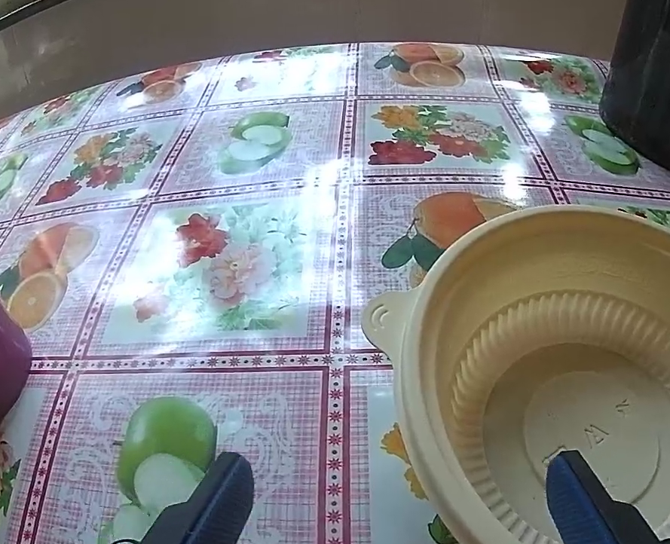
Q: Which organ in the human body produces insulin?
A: The pancreas
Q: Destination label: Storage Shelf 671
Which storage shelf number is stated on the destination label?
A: The label states storage shelf 671.
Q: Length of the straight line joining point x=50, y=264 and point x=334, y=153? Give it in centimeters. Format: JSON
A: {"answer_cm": 18.5}
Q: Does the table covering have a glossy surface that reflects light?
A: Yes, it does.
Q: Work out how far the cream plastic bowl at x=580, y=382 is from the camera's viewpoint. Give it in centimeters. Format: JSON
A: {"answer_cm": 15.3}
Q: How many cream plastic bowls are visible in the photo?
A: There is one cream plastic bowl visible.
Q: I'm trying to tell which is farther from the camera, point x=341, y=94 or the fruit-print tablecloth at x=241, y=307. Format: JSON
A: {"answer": "point x=341, y=94"}
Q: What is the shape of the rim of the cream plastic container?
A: The rim of the container is round.
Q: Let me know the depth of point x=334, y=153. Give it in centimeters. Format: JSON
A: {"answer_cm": 28.4}
